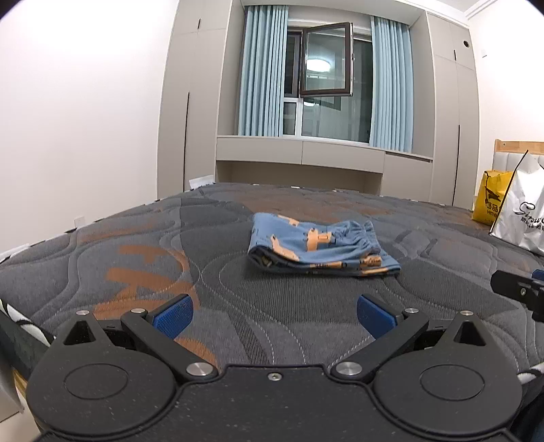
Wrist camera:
- In this image, which is closer: the mattress at pixel <136, 258> or the yellow bag at pixel <490, 201>?
= mattress
- Estimate the camera's range to the gathered elastic waistband at pixel <360, 231>. Answer in cm. Just the number.
= 42.4
- distance from camera to the spot at <162, 227>? Answer in cm. Just the number.
= 53.1
- Camera-to-spot at <277, 71> range? Answer in cm. Just the number.
= 212.2
- What's the distance from my viewpoint to the spot at <466, 106>? Answer in cm. Just the number.
= 163.4
- Tell me: the spot at <272, 334> or the spot at <101, 187>, which is nearer the camera?
= spot at <272, 334>
- Identify whichever of the spot at <79, 185> and the spot at <414, 248> lies farther from the camera.
= spot at <79, 185>
